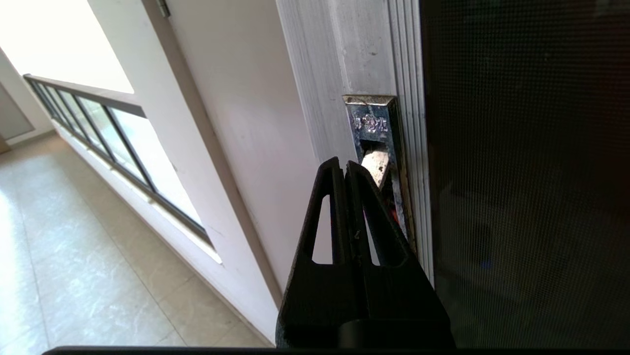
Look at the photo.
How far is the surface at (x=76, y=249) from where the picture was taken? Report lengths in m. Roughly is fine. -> 2.7
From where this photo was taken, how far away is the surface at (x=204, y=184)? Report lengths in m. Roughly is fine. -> 1.0
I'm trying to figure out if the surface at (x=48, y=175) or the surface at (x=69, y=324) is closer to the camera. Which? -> surface at (x=69, y=324)
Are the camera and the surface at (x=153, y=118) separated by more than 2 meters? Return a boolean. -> false
